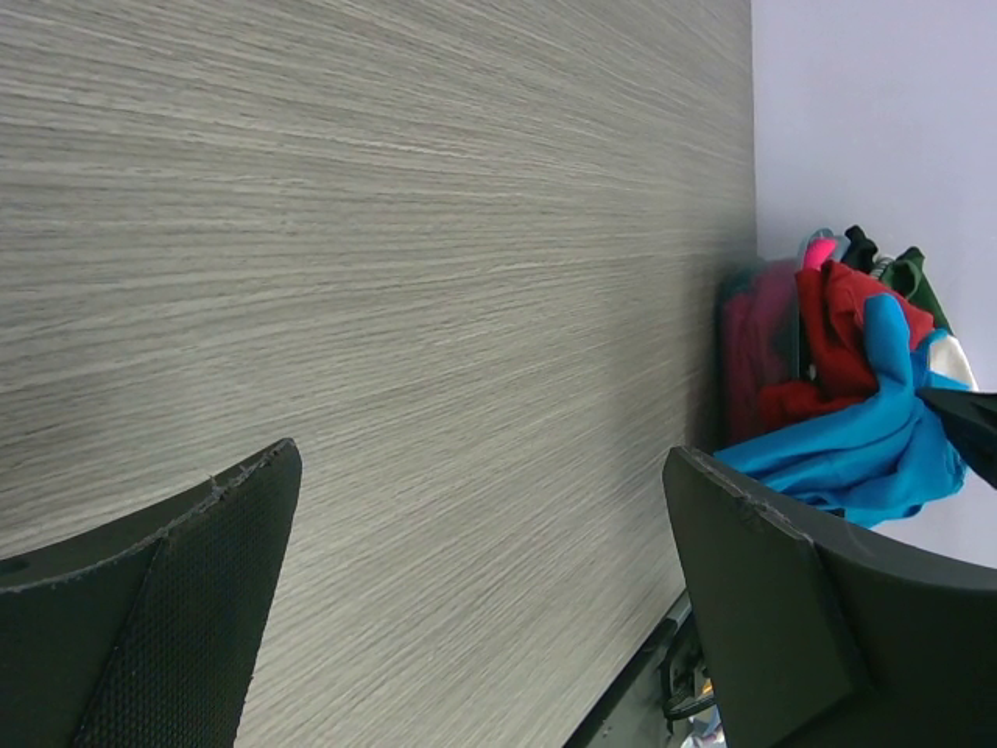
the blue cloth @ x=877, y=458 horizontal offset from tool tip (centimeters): right by 29.6
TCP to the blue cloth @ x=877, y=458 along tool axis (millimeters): 166
